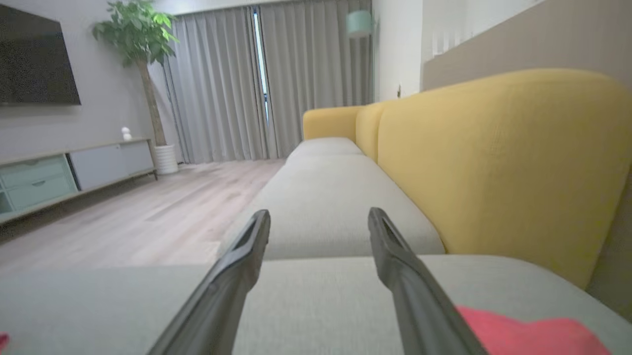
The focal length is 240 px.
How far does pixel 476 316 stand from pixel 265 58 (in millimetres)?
3701

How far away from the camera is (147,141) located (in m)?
2.600

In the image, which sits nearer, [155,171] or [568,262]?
[568,262]

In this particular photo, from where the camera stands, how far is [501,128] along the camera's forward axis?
17.61 inches

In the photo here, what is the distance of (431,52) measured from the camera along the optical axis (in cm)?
151.4

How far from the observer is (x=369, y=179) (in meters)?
0.953

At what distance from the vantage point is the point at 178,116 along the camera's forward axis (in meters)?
3.497

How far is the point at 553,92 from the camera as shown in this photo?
41.6 centimetres

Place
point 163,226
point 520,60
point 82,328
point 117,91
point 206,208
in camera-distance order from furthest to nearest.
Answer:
1. point 117,91
2. point 206,208
3. point 163,226
4. point 520,60
5. point 82,328

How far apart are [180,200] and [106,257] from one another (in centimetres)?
86.7

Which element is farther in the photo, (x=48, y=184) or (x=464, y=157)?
(x=48, y=184)

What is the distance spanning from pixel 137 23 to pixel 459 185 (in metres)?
3.428

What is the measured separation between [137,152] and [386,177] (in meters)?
2.590

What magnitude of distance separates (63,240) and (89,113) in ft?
5.079

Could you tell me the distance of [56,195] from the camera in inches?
66.79

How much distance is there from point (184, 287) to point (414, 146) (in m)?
0.771

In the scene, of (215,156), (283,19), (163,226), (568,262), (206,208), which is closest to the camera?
(568,262)

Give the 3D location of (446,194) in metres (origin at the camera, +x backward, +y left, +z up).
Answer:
(-0.599, -0.321, 0.007)

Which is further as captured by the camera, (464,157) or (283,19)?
(283,19)

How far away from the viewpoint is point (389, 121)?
1224 mm

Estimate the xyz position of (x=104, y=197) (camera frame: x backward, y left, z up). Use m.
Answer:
(-2.223, 1.982, 0.000)

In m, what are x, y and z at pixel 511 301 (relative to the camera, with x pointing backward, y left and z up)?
(-0.316, -0.260, -0.140)

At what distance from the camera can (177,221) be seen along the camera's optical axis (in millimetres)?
1579
